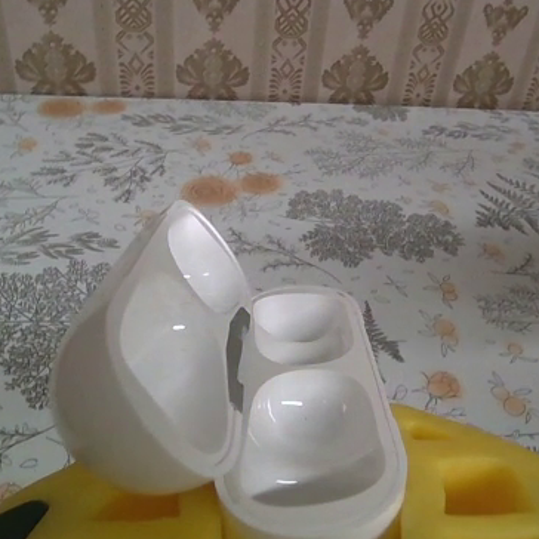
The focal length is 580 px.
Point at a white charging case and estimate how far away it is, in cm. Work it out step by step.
Position in the image: (191, 382)
Opposite edges: (95, 293), (399, 510)
Size in the image = sqrt((399 - 95)^2 + (510 - 293)^2) = 374 px
Actual size ≈ 4.0 cm
Depth = focal length * actual size / size in the image = 580 * 4.0 / 374 = 6.2 cm
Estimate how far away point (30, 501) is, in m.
0.06
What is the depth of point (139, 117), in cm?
51.9
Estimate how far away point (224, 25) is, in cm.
52.7
